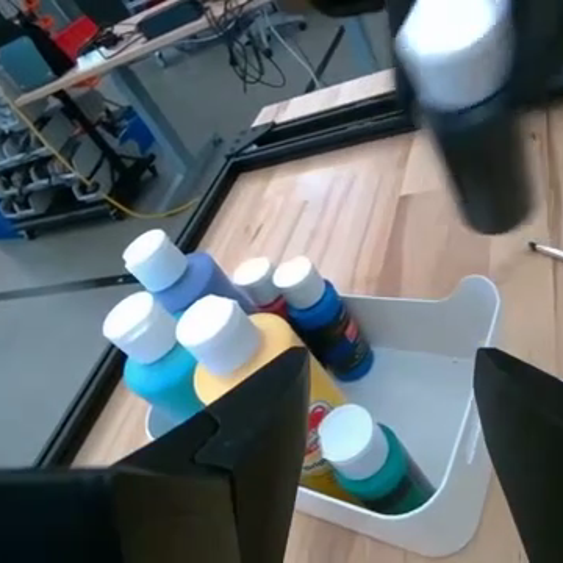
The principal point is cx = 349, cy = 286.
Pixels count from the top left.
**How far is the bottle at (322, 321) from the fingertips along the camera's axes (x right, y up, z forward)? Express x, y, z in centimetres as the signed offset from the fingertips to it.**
[-2.7, -0.3, 21.0]

